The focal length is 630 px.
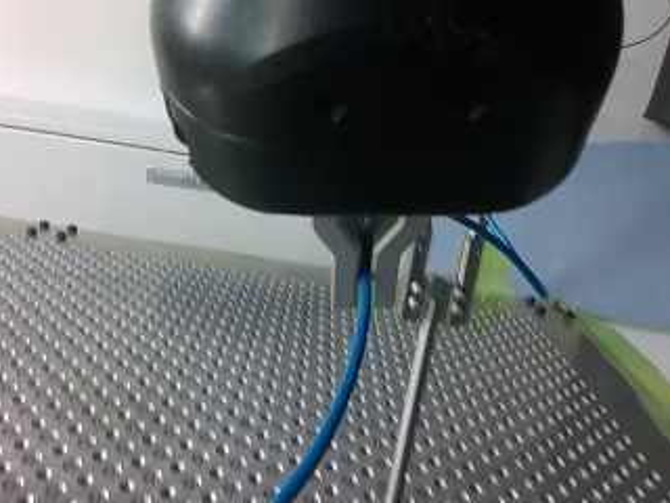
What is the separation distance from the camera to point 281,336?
1.642ft

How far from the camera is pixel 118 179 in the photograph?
1.12 metres

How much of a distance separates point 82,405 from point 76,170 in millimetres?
851

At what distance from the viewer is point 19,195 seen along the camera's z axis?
1.13m

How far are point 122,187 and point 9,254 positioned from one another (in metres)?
0.57

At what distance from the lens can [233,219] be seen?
1144 millimetres

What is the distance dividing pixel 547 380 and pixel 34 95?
123.6 centimetres

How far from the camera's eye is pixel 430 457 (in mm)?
370

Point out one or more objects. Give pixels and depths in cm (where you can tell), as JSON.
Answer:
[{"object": "clip post", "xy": [411, 409], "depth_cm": 29.9}, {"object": "blue cable", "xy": [352, 367]}]

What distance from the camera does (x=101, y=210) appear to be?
1137 millimetres

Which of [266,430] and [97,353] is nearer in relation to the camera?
[266,430]

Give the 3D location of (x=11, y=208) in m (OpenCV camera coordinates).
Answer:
(-0.582, -0.077, 1.133)

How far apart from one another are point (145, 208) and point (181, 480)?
0.89 meters

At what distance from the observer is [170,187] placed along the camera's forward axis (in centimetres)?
112.7

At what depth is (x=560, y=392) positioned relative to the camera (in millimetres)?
487

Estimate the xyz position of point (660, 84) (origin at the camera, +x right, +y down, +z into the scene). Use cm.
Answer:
(62.8, -32.1, 126.6)

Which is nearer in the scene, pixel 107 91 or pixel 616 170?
pixel 616 170
